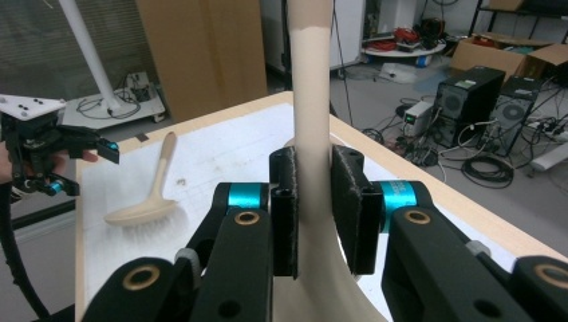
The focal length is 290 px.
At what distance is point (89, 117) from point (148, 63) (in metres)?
0.685

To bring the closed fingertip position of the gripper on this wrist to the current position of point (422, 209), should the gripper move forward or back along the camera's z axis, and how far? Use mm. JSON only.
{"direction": "back", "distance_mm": 40}

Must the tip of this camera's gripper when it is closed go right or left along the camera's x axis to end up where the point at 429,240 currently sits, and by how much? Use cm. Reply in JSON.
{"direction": "right", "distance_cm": 2.2}

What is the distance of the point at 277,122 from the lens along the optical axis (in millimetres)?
713

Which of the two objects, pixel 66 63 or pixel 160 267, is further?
pixel 66 63

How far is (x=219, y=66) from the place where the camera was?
1980 mm

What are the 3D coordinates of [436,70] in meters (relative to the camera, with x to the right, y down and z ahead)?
(1.386, -0.819, 2.648)

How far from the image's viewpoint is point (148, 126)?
80.10 inches

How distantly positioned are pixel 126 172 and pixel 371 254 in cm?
61.1

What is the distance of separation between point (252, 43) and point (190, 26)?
1.380ft

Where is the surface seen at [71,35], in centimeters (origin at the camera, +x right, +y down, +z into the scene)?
(-159.4, -93.3, 216.4)

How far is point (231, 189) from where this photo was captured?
0.088 m

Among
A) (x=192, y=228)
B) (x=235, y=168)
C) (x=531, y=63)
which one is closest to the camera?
(x=192, y=228)

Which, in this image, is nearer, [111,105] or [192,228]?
[192,228]

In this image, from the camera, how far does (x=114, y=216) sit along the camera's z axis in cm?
42.5

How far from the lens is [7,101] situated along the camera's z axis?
37.3 centimetres

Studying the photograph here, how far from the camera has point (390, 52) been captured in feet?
8.730

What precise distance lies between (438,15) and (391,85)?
1.320 meters

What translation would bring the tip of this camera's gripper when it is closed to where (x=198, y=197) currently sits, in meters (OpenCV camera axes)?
(-0.160, 0.060, 0.402)

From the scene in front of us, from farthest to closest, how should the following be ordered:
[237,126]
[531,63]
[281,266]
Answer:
[531,63] → [237,126] → [281,266]

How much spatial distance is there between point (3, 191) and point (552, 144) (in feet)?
7.534

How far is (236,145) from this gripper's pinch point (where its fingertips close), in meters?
0.543

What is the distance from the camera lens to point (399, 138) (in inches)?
68.61

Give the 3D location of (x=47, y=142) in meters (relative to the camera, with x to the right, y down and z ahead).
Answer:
(-0.336, -0.024, 0.410)

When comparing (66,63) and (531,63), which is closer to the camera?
(531,63)

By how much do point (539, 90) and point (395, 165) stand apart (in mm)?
1434

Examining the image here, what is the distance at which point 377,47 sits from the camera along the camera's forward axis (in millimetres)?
2773
